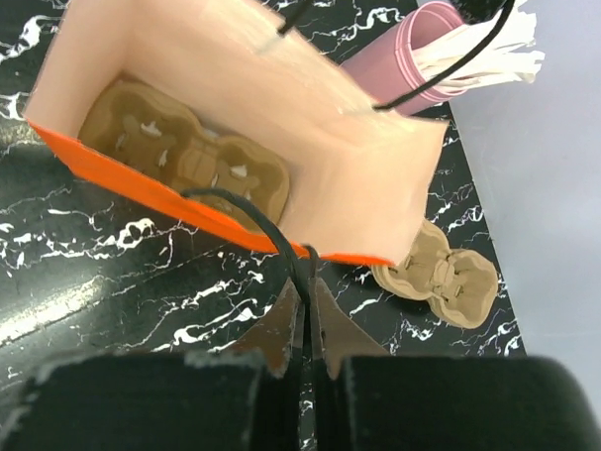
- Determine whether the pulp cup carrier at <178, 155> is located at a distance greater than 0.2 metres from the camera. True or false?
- True
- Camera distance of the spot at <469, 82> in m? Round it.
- Approx. 0.42 metres
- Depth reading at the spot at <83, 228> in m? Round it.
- Approx. 0.40 metres
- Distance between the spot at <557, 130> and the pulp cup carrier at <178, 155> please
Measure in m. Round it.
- Approx. 0.49 metres
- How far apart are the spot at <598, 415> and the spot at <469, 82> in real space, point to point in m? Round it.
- Approx. 0.61 metres
